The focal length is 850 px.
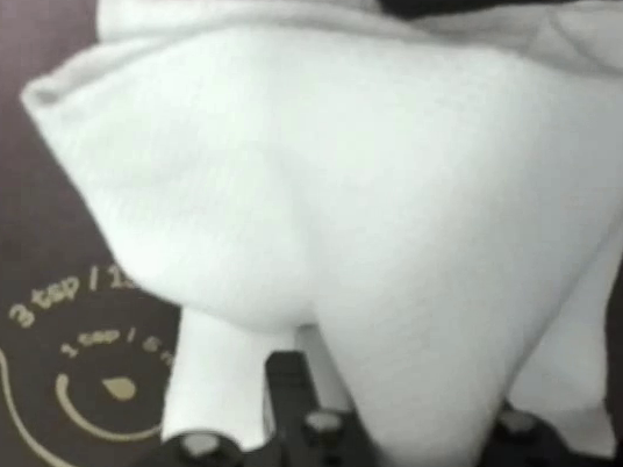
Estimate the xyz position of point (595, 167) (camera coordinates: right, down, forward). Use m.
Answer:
(0.046, -0.011, 0.148)

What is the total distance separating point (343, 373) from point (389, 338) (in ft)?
0.036

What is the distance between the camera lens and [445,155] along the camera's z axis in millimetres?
142

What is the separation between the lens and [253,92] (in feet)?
0.491

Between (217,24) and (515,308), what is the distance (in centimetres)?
7.1

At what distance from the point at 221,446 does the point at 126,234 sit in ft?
0.180

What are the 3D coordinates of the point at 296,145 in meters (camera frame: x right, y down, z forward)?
(-0.003, -0.015, 0.150)

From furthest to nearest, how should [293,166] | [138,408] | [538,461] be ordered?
1. [138,408]
2. [293,166]
3. [538,461]

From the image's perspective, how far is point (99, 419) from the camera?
202 millimetres

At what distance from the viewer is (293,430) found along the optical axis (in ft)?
0.415

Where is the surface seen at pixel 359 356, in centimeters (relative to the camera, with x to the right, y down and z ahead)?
(0.8, 2.1, 14.7)

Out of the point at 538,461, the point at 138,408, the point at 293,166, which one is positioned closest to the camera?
the point at 538,461

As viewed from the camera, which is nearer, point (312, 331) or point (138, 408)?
point (312, 331)

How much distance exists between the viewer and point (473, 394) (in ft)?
0.469

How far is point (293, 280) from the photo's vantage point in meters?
0.157

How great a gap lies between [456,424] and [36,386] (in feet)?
0.346

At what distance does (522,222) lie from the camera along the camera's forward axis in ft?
0.474

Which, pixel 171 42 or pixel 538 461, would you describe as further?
pixel 171 42

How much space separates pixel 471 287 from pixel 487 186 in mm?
17

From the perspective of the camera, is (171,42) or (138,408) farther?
(138,408)

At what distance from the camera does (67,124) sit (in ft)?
0.501

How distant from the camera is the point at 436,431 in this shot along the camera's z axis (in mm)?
143

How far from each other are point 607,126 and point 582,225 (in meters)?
0.017
